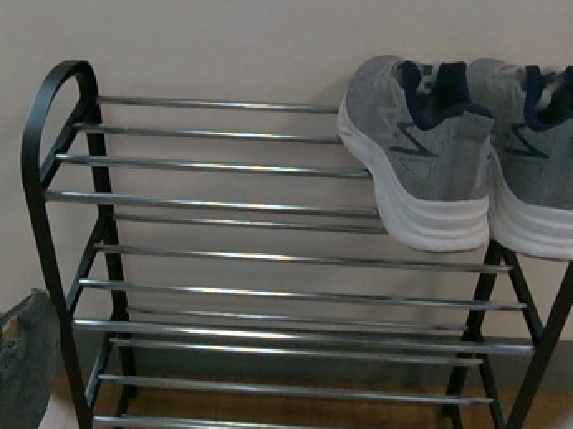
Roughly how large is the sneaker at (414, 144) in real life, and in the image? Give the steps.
Physical size ≈ 14.2 cm
Edges: (410, 246), (418, 64)
Size in pixels = √((418 − 410)² + (246 − 64)²) = 182 px
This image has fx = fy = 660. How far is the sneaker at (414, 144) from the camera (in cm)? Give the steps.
Distance from the camera = focal length × physical size ÷ size in pixels = 660 × 14.2 ÷ 182 = 51.5 cm
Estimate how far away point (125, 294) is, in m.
0.871
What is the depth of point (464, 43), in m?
0.639
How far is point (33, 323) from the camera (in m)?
0.090
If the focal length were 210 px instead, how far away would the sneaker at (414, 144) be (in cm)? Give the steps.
Distance from the camera = focal length × physical size ÷ size in pixels = 210 × 14.2 ÷ 182 = 16.4 cm
